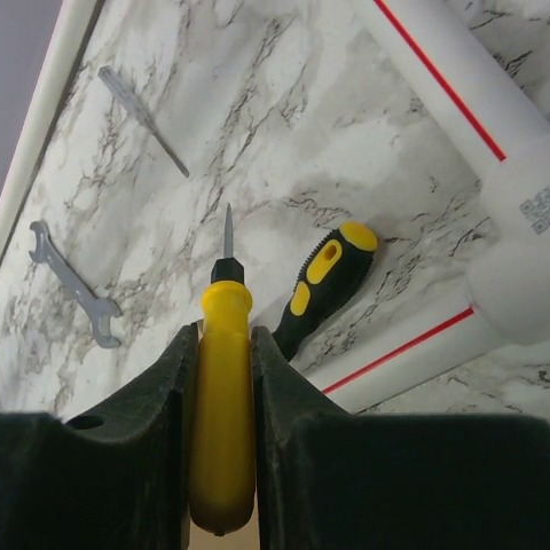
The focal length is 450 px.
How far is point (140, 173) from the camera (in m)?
0.348
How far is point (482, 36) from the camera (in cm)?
16.4
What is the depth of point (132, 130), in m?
0.354
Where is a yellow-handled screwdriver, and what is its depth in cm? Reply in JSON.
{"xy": [334, 272], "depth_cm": 19.1}
